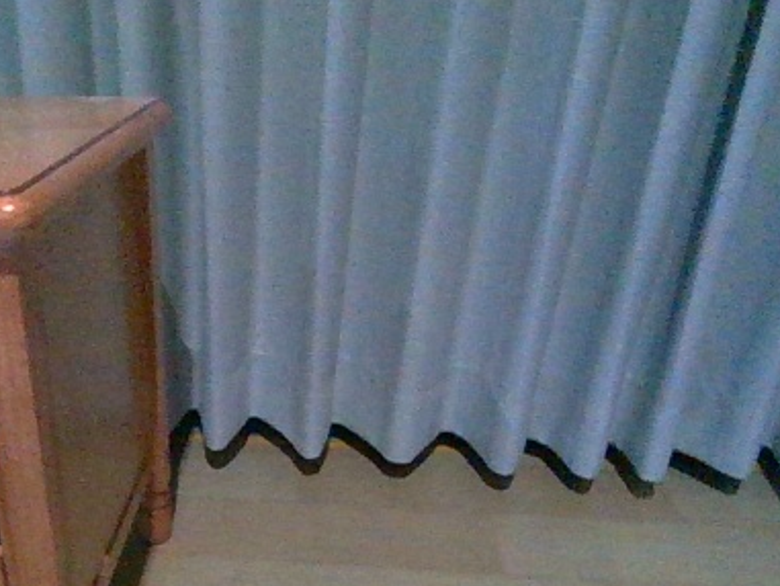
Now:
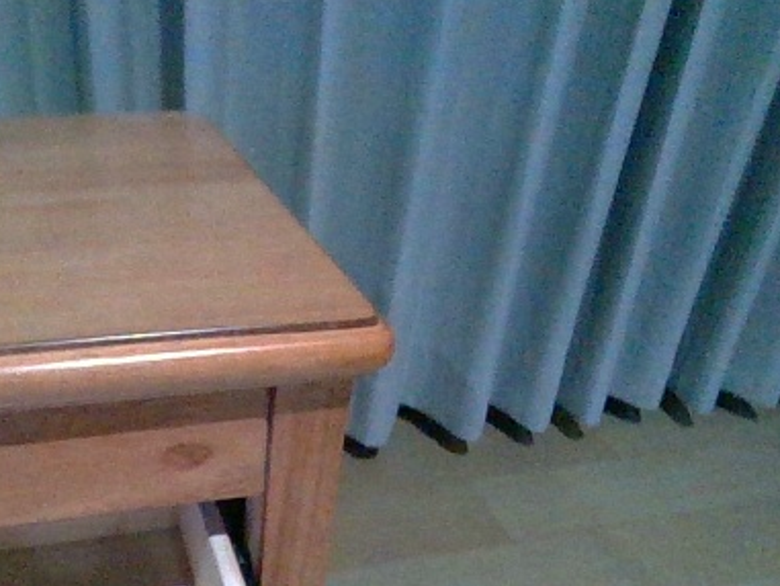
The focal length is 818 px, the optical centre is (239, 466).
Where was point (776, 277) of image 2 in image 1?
out of view
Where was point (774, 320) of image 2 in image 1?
out of view
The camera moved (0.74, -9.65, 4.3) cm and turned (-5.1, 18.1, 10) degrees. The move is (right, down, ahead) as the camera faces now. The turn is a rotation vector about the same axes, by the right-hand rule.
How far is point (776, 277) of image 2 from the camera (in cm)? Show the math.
In image 1: out of view, so can't triangulate
Estimated depth ≈ 112.7 cm
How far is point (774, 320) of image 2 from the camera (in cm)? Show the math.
In image 1: out of view, so can't triangulate
Estimated depth ≈ 115.5 cm
